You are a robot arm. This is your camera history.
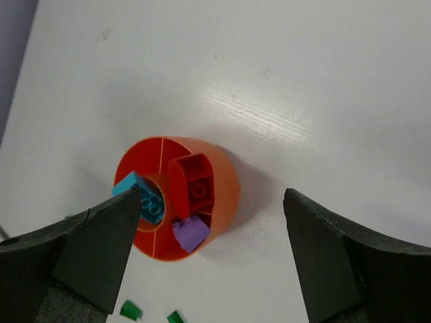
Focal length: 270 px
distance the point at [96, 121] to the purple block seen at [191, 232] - 33.4 cm
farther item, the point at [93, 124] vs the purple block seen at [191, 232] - the point at [93, 124]
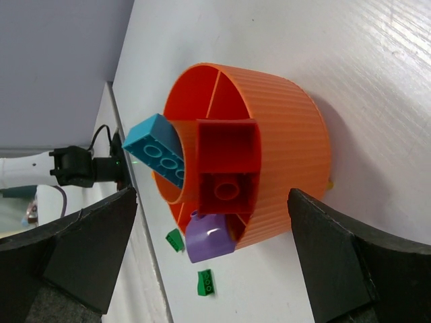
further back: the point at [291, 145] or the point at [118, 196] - the point at [291, 145]
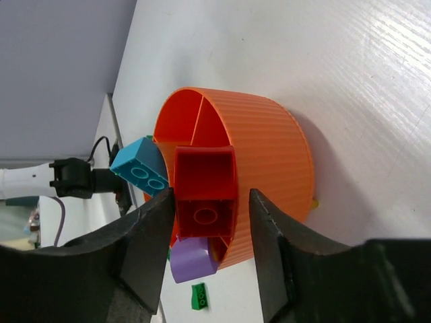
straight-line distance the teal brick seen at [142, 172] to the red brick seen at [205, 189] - 7.2 cm
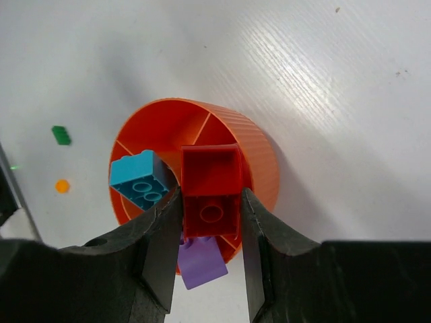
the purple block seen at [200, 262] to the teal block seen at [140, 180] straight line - 7.2 cm
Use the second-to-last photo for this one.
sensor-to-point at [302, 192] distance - 19.6 cm
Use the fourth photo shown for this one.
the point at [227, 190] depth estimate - 14.4 cm
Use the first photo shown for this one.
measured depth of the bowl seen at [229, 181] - 32.3 cm
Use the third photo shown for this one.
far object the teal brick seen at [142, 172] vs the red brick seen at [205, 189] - the teal brick
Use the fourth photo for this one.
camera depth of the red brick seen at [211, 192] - 14.3 cm
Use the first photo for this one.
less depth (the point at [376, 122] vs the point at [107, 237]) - the point at [107, 237]
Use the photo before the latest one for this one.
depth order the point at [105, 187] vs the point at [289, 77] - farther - the point at [105, 187]
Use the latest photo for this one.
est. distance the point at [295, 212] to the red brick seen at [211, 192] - 15.1 cm
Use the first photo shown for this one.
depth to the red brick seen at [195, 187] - 25.6 cm
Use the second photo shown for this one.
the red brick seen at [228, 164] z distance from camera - 13.6 cm
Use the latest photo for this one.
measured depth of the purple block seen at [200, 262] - 18.7 cm
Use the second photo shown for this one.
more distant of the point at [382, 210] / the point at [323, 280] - the point at [382, 210]
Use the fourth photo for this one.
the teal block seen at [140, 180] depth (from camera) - 17.2 cm
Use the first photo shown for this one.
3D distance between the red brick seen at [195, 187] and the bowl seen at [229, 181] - 7.5 cm
